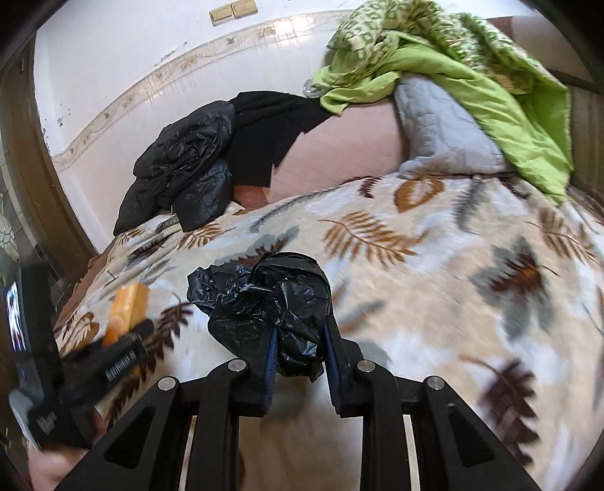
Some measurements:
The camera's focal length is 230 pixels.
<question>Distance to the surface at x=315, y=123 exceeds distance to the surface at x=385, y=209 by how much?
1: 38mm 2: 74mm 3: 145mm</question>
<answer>3</answer>
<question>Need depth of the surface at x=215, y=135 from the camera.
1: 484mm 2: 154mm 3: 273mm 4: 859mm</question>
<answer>1</answer>
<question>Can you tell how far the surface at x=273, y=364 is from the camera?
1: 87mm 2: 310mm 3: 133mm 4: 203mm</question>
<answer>1</answer>
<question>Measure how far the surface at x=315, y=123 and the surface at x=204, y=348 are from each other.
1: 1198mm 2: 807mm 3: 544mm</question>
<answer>3</answer>
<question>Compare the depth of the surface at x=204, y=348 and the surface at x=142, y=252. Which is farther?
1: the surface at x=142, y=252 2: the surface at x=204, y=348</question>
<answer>1</answer>
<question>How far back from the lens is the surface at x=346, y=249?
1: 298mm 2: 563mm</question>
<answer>1</answer>
